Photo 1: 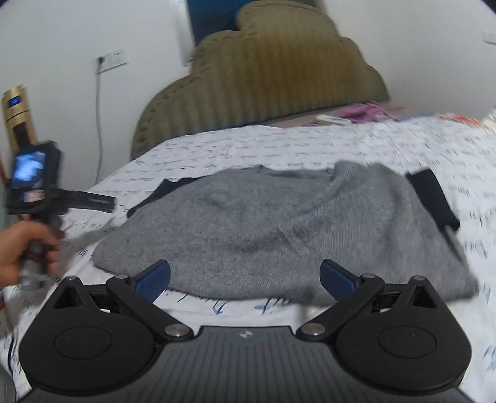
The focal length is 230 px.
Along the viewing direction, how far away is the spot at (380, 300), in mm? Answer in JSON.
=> {"result_mm": 76}
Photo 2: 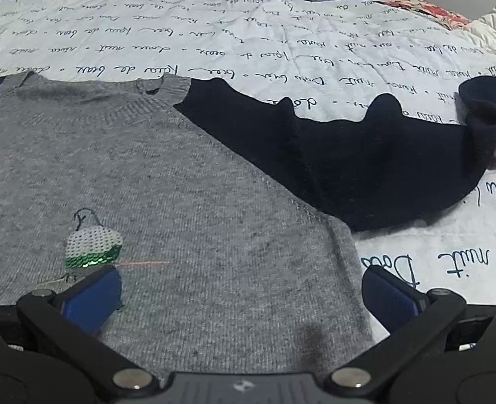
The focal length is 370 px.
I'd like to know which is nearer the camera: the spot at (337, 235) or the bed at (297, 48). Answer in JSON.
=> {"result": "spot at (337, 235)"}
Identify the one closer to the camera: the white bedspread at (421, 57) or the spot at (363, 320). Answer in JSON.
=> {"result": "spot at (363, 320)"}
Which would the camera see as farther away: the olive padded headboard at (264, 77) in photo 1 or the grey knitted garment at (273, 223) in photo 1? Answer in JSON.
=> {"result": "olive padded headboard"}
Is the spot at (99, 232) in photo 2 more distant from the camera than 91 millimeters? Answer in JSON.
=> {"result": true}
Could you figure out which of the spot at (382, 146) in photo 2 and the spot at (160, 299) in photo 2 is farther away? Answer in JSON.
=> {"result": "spot at (382, 146) in photo 2"}
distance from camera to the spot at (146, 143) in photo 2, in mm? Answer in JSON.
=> {"result_mm": 280}
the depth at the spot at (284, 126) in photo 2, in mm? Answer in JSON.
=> {"result_mm": 300}
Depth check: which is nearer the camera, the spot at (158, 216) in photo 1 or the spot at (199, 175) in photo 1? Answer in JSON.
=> {"result": "spot at (158, 216) in photo 1"}
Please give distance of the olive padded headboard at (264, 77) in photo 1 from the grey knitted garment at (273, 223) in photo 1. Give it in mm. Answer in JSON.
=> {"result_mm": 1165}
